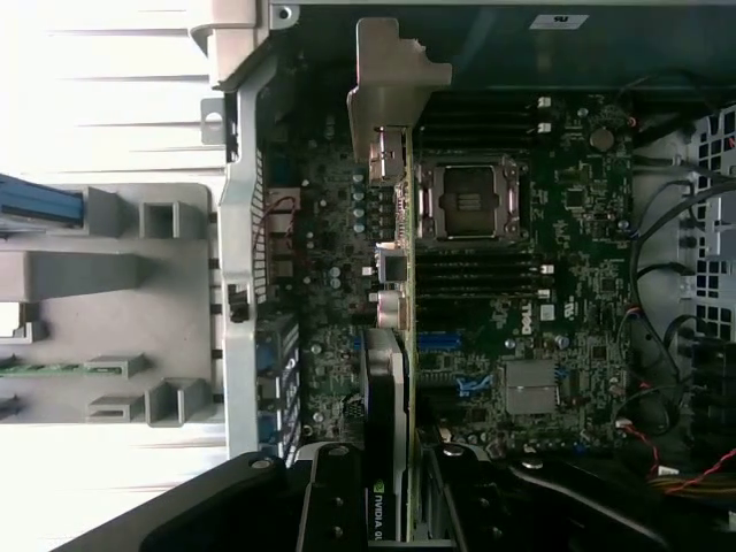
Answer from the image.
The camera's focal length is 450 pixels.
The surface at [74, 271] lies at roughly 29 cm from the camera.
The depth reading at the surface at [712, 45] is 30 cm.
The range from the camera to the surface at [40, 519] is 40 cm.
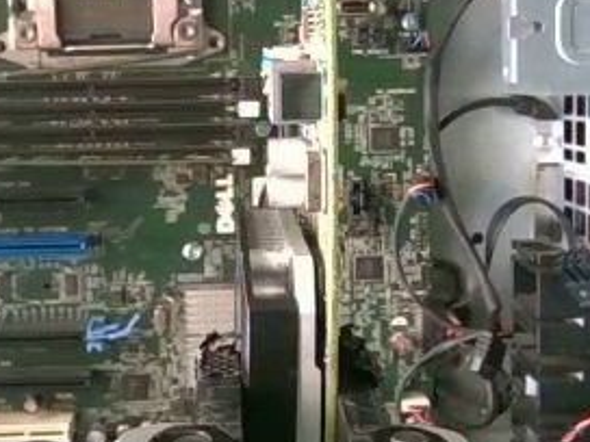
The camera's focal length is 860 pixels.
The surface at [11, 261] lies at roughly 38 cm from the camera.
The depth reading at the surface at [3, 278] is 38 cm.
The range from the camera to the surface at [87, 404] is 39 cm.
